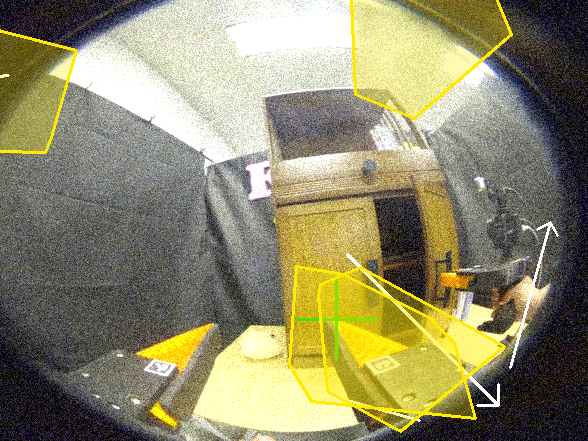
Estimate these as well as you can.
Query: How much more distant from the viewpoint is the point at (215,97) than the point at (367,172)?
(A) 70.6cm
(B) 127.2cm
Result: (B)
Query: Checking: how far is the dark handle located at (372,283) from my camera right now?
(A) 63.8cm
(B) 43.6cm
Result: (B)
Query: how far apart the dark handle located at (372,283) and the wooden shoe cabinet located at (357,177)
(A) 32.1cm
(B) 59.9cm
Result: (A)
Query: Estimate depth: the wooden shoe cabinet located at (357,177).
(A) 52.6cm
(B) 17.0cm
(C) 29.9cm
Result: (A)
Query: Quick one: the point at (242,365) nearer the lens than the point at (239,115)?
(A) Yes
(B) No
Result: (A)
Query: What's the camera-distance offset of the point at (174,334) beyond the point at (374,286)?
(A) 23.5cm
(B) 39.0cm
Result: (B)
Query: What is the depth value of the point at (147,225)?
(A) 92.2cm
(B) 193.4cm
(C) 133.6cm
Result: (A)
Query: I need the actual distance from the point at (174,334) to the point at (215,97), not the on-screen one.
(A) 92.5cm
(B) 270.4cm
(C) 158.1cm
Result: (B)
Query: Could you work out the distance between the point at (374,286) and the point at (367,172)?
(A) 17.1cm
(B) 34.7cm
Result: (B)
